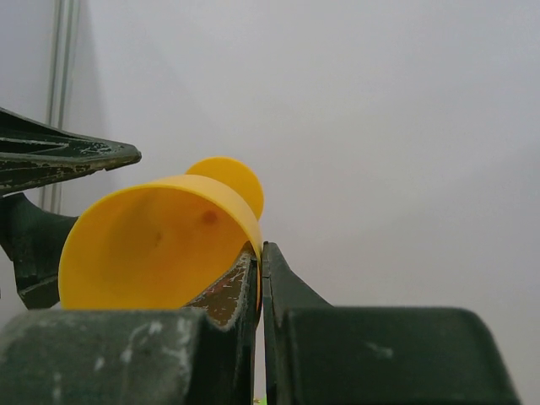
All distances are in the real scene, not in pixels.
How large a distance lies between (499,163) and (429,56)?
182mm

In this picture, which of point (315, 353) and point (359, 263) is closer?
point (315, 353)

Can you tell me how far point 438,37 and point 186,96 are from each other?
1.426ft

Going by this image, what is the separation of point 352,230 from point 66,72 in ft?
2.319

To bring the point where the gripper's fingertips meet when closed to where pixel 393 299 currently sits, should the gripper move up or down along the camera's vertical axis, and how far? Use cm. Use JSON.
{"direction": "down", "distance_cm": 13.0}

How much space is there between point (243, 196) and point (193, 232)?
94 millimetres

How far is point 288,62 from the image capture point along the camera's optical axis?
1.815 ft

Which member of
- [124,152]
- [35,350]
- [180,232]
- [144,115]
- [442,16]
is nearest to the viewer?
[35,350]

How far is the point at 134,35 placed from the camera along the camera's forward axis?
66.7cm

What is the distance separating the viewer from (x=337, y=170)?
0.542 metres

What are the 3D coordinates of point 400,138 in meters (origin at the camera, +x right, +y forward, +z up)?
(0.199, 0.502, 0.101)

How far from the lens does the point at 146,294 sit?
166 mm

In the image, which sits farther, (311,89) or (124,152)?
(311,89)

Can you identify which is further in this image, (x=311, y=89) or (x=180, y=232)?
(x=311, y=89)

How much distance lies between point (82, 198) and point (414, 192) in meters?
0.708

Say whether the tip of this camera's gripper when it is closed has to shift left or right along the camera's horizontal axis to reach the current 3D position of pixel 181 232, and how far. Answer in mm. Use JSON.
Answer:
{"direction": "left", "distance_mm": 47}

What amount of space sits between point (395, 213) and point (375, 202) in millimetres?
34

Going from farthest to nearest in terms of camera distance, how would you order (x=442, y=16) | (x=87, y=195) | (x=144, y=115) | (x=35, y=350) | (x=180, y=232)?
(x=87, y=195) → (x=144, y=115) → (x=442, y=16) → (x=180, y=232) → (x=35, y=350)

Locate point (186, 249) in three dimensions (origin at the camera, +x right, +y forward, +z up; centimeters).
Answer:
(-4.9, 19.2, -2.6)

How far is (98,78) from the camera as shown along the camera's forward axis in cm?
71.2

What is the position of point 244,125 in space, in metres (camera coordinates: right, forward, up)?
(-0.046, 0.595, 0.144)

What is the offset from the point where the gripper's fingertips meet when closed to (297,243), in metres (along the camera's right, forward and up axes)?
(0.052, 0.430, -0.046)

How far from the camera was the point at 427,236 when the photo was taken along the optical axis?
0.500m

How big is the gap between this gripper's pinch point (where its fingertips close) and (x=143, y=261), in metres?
0.067

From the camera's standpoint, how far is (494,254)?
1.538 ft

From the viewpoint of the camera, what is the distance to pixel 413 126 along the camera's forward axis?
493mm

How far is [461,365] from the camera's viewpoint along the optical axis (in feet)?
0.102
